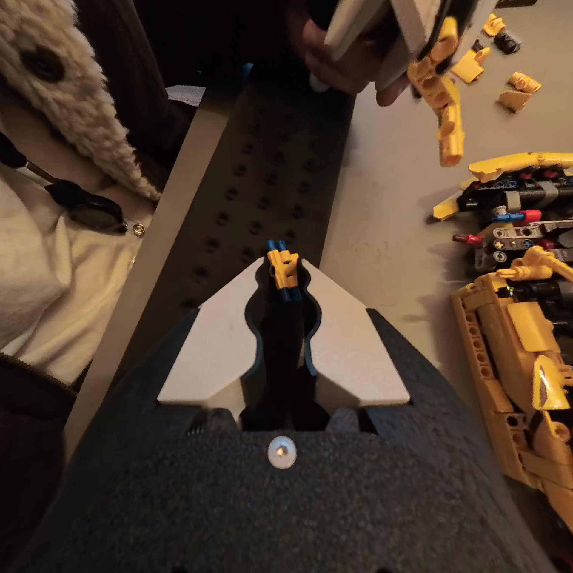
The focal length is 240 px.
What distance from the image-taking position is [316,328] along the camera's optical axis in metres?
0.085

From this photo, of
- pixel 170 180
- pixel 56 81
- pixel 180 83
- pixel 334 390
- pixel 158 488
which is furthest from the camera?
pixel 180 83

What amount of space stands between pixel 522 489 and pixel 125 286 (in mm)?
270

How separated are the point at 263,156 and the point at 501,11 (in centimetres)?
33.4

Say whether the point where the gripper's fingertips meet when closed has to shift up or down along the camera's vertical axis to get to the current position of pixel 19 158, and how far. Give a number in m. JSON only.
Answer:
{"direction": "up", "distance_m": 0.062}

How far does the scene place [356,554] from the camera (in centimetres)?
3.8

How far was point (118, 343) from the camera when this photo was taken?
163mm

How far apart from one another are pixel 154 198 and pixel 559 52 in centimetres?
41.2

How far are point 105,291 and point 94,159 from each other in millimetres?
98

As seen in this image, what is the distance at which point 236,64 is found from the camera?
22.9cm

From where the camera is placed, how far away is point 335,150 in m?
0.191

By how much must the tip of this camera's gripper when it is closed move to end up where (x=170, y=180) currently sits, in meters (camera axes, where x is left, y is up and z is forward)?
(0.100, 0.076, 0.056)

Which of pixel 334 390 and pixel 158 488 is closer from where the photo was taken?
pixel 158 488

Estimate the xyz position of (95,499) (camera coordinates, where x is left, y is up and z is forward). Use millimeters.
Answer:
(37, -41, 47)

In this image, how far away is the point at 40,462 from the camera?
12.8 centimetres

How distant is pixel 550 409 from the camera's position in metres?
0.107

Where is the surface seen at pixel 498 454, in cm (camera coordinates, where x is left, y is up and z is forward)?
(-11.5, -9.1, 13.0)

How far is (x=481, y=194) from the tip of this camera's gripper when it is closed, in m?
0.145

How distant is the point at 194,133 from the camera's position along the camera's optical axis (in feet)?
0.740

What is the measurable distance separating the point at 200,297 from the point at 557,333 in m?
0.189

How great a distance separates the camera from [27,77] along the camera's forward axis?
0.128 meters

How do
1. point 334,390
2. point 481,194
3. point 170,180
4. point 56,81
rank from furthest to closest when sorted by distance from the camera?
point 170,180 > point 481,194 > point 56,81 > point 334,390

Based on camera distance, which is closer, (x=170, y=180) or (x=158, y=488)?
(x=158, y=488)

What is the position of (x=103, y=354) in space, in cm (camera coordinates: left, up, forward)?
(12.3, -4.5, 16.1)

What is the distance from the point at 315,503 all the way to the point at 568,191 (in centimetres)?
22.9

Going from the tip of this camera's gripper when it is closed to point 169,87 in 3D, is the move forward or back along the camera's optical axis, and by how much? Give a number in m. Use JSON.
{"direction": "forward", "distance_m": 0.104}

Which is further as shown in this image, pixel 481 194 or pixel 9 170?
pixel 481 194
